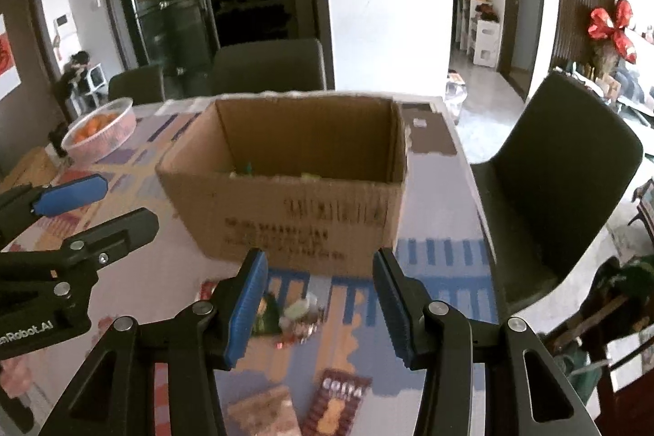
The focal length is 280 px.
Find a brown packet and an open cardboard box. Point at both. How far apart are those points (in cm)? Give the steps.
Brown packet: pixel (336, 407), depth ≈ 18.8 cm
Open cardboard box: pixel (298, 212), depth ≈ 22.7 cm
Offset in the image plane ≈ 17.9 cm
Depth offset = 22.7 − 18.8 = 3.9 cm
Distance = √(offset in the image plane² + depth offset²) = √(17.9² + 3.9²) = 18.3 cm
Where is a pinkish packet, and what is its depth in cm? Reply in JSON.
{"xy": [266, 411], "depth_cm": 17.6}
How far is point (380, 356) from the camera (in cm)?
23.0
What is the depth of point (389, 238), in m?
0.231
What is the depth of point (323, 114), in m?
0.323
